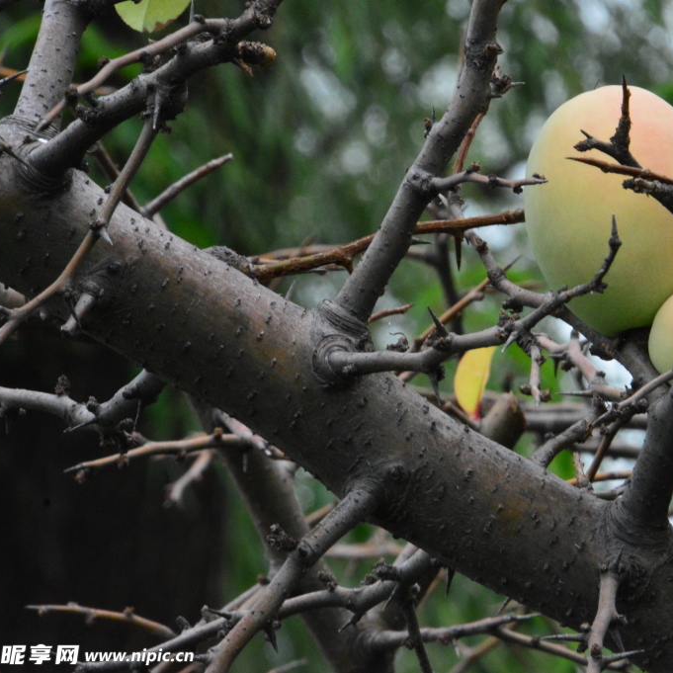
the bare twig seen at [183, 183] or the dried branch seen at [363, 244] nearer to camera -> the dried branch
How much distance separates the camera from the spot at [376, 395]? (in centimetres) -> 46.8 cm
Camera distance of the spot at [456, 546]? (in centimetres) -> 47.5 cm
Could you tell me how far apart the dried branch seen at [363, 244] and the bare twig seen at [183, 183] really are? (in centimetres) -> 14.7 cm
